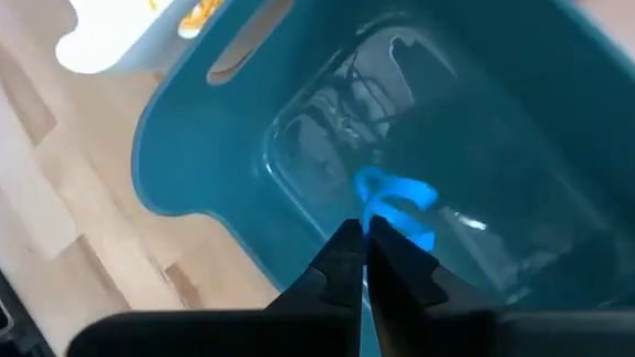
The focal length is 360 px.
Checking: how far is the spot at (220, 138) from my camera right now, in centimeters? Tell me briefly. Relative to the camera, the spot at (220, 138) sits at a depth of 16.9 centimeters.
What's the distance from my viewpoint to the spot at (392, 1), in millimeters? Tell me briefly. From where the picture was taken, the spot at (392, 1) is about 156 millimeters away.
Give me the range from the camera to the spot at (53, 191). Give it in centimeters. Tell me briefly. The distance from the camera to the spot at (53, 191) is 26.5 centimeters.
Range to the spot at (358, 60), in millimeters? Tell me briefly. Relative to the camera, the spot at (358, 60) sits at a depth of 180 millimeters.
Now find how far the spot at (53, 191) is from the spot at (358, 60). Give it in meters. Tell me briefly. Measured point to point, the spot at (358, 60) and the spot at (53, 191) are 0.237 meters apart.
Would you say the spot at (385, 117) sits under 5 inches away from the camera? no
